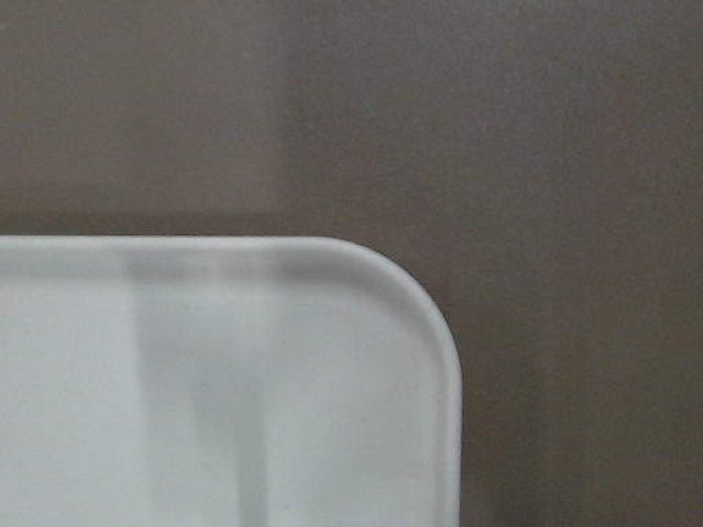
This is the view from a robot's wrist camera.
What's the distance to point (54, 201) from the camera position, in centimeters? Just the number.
17.3
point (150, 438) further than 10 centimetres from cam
yep
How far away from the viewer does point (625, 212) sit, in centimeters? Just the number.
14.4
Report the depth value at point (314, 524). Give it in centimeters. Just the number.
15.9
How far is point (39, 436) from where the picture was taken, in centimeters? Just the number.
17.1
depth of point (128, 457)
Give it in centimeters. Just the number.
16.8
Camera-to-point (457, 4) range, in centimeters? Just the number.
15.0
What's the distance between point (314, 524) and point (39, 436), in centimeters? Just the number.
7.9
